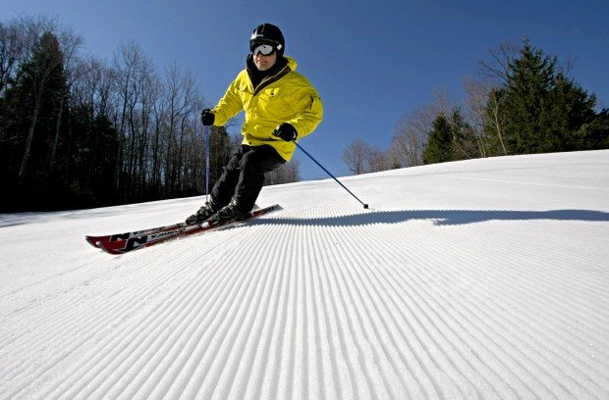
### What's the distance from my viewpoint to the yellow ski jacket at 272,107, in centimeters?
264.8 centimeters

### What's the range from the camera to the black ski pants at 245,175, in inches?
101.3 inches

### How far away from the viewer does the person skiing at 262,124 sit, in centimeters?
269.5 centimeters

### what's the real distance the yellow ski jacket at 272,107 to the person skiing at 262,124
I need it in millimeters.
155 millimeters

